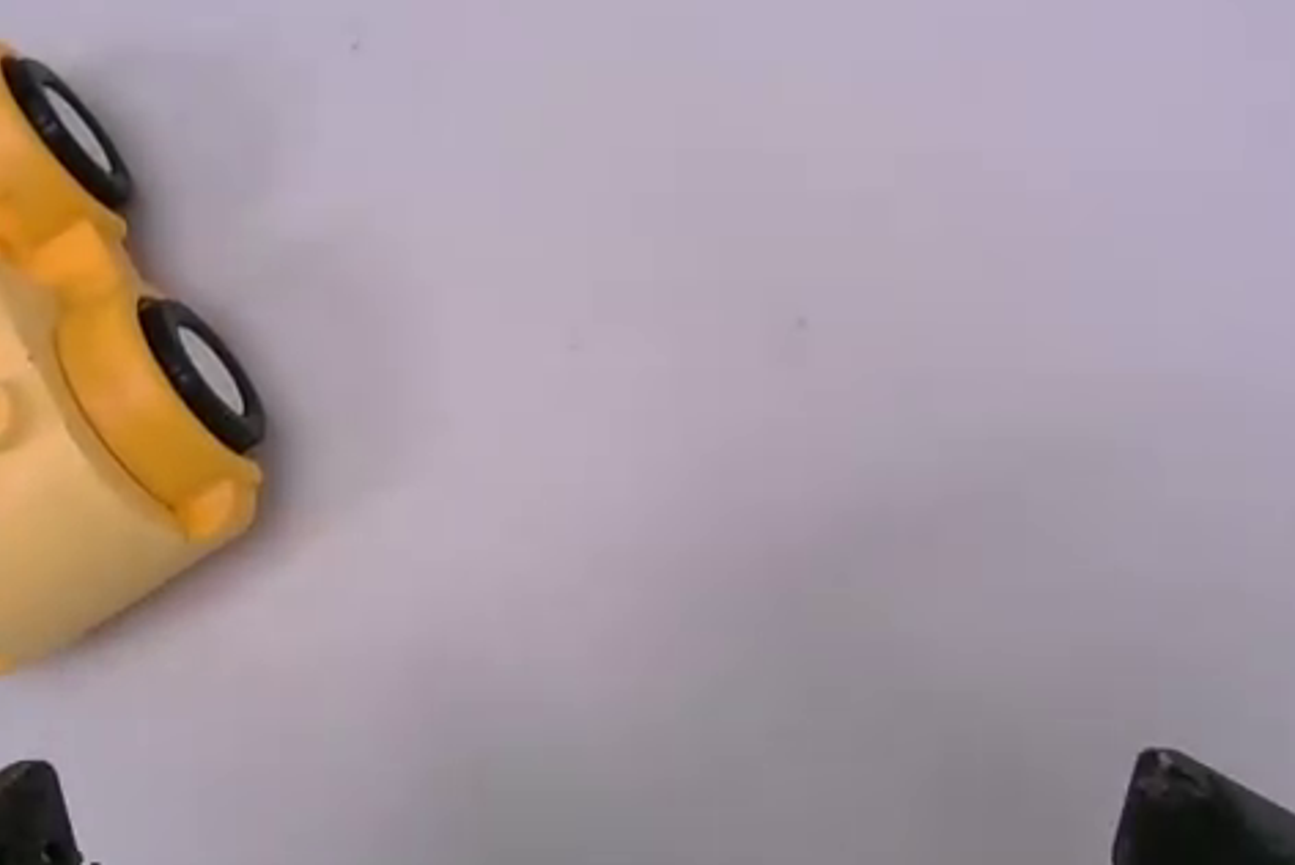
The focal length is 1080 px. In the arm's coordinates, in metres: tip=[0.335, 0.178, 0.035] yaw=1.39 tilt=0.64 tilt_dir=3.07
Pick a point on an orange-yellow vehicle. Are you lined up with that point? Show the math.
Orange-yellow vehicle: pixel (34, 427)
Where the gripper would land, going straight down: (638, 738)
Offset right in the picture ≈ -0.077 m
Offset up in the picture ≈ 0.043 m
Picture right, in the arm's axes = (cos(yaw), sin(yaw)) = (cos(1.39), sin(1.39)) = (0.180, 0.984)
Picture up, in the arm's axes = (-sin(yaw), cos(yaw)) = (-0.984, 0.180)
Move = offset right × picture right + offset up × picture up = -0.077 × (0.180, 0.984) + 0.043 × (-0.984, 0.180) = (-0.056, -0.068) m
Target = tip + move = (0.335, 0.178) + (-0.056, -0.068) = (0.279, 0.110) m
Distance to move = √((-0.056)² + (-0.068)²) = 0.088 m
Lined up (within 0.02 m)? 0.088 ≥ 0.02, so no
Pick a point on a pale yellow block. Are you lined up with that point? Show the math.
Pale yellow block: pixel (4, 528)
Where the gripper would land, going straight down: (638, 738)
Offset right in the picture ≈ -0.082 m
Offset up in the picture ≈ 0.030 m
Picture right, in the arm's axes = (cos(yaw), sin(yaw)) = (cos(1.39), sin(1.39)) = (0.180, 0.984)
Picture up, in the arm's axes = (-sin(yaw), cos(yaw)) = (-0.984, 0.180)
Move = offset right × picture right + offset up × picture up = -0.082 × (0.180, 0.984) + 0.030 × (-0.984, 0.180) = (-0.044, -0.075) m
Target = tip + move = (0.335, 0.178) + (-0.044, -0.075) = (0.291, 0.103) m
Distance to move = √((-0.044)² + (-0.075)²) = 0.087 m
Lined up (within 0.02 m)? 0.087 ≥ 0.02, so no
